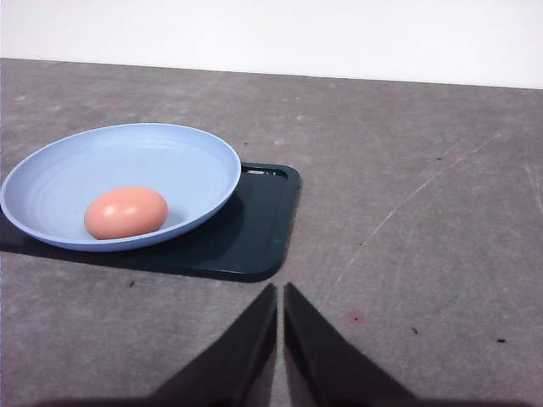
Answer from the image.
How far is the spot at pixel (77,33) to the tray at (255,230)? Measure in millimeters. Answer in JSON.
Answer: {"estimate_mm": 640}
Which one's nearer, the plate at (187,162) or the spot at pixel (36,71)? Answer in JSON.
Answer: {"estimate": "plate at (187,162)"}
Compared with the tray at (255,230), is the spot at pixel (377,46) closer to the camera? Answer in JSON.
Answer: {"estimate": false}
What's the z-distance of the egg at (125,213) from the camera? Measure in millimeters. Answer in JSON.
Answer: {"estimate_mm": 280}
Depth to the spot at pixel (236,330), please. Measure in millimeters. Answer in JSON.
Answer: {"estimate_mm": 91}
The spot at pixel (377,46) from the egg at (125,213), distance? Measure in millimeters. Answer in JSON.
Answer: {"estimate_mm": 550}
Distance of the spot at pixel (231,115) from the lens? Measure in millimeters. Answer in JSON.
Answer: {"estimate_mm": 546}
